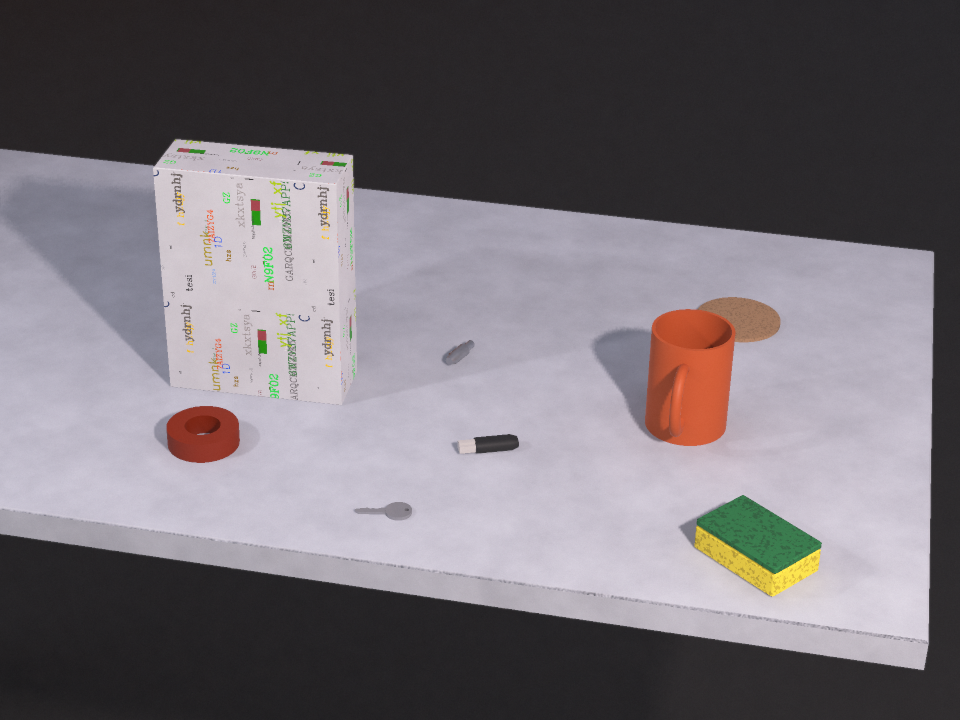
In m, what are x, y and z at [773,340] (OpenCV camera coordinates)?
(0.291, -0.019, 1.860)

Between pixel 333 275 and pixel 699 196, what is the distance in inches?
93.98

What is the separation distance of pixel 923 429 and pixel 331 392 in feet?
1.79

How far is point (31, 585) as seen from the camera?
2795mm

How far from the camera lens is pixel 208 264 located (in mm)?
1690

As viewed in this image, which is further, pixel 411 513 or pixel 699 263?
pixel 699 263

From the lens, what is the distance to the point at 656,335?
5.463ft

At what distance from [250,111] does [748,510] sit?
9.640 ft

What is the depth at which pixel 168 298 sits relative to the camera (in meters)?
1.72

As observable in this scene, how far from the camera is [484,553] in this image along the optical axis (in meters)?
1.55

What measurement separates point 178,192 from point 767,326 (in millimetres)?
606

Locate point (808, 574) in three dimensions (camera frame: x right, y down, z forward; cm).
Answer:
(26.8, 17.5, 152.8)

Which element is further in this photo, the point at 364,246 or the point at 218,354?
the point at 364,246

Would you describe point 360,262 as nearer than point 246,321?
No

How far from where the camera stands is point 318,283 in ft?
5.51

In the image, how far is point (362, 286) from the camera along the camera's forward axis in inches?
76.42

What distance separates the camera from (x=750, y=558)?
151.0 cm
